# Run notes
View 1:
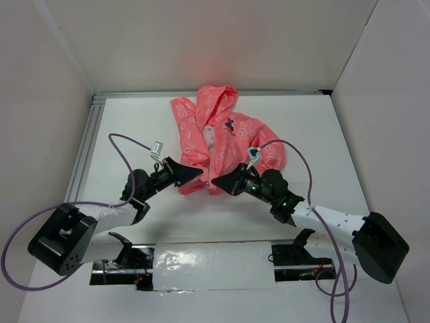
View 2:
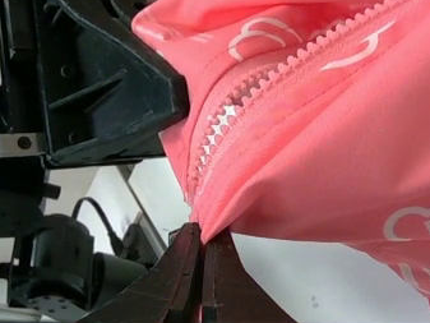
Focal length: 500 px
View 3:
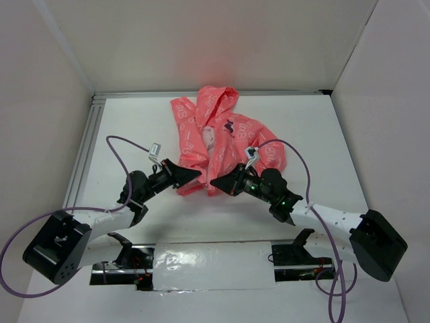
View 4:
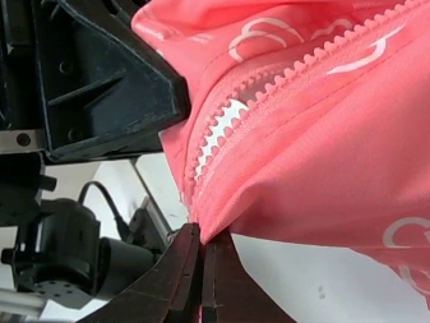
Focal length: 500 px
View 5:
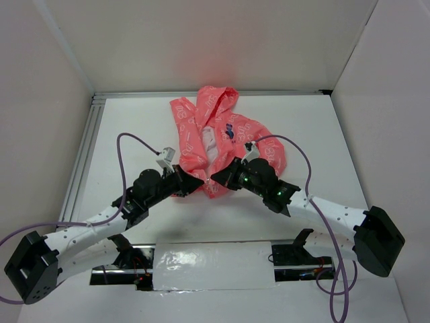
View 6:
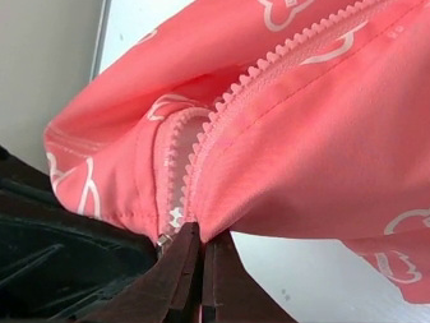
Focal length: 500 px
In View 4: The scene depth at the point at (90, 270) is 453 mm.
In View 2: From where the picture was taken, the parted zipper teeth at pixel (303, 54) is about 138 mm away.
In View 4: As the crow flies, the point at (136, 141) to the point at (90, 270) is 296 mm.
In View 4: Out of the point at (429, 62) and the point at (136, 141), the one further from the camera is the point at (136, 141).
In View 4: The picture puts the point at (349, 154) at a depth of 117 mm.
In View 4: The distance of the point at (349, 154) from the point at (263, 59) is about 45 mm.
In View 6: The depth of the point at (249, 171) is 129 mm.
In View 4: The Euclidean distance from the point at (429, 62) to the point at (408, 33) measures 14 mm.
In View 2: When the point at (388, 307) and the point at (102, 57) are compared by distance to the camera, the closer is the point at (102, 57).
